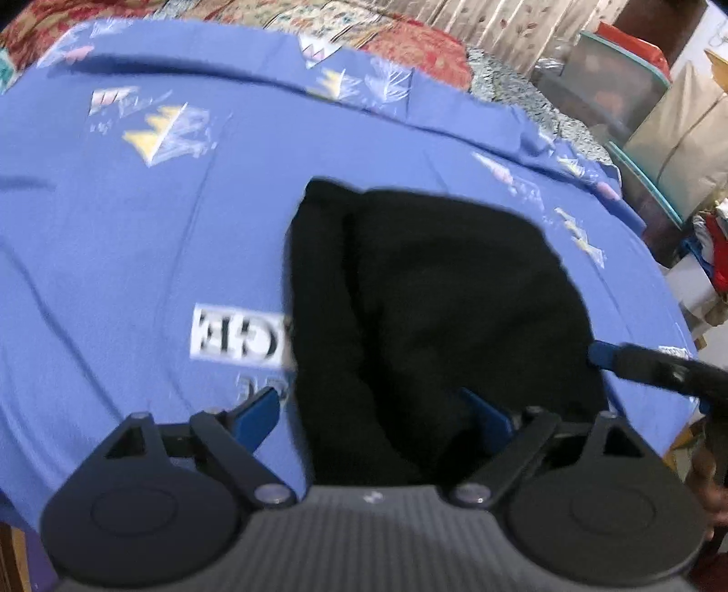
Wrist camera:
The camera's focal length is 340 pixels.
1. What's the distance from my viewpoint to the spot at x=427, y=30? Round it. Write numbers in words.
Sixty-eight centimetres
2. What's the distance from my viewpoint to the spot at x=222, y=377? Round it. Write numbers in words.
Sixteen centimetres
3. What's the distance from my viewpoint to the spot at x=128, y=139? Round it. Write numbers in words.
Twenty-four centimetres
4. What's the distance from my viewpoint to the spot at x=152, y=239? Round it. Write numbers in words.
Nineteen centimetres
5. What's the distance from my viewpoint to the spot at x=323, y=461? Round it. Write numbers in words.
Fourteen centimetres
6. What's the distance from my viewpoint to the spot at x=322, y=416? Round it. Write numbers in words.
Fifteen centimetres
